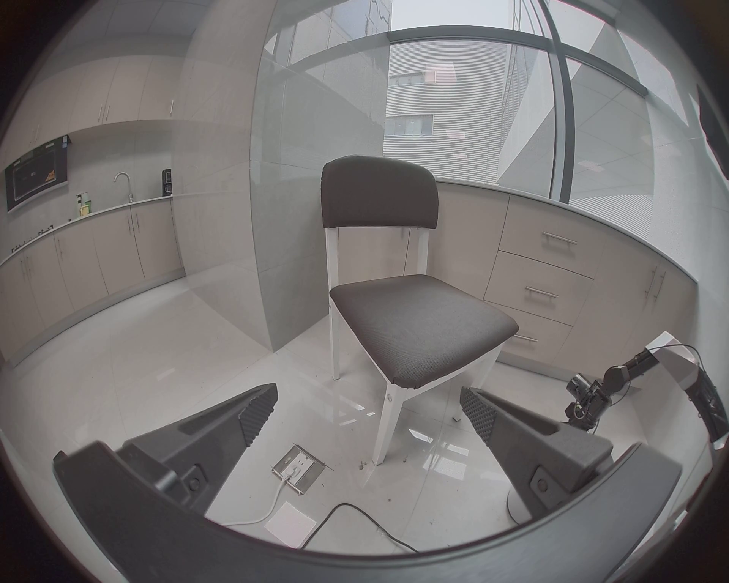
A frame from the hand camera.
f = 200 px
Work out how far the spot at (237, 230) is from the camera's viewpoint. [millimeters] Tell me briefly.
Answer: Measured from the camera, the spot at (237, 230) is 652 mm away.
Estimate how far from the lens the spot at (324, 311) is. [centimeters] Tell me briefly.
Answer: The depth of the spot at (324, 311) is 116.7 cm.
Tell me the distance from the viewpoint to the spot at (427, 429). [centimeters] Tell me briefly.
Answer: The camera is separated from the spot at (427, 429) by 58.2 cm.
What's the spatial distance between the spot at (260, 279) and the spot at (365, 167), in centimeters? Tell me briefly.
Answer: The 3D distance between the spot at (260, 279) and the spot at (365, 167) comes to 54.2 cm.
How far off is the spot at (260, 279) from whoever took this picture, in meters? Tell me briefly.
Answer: The spot at (260, 279) sits 0.698 m from the camera.
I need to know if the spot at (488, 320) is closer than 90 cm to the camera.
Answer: yep
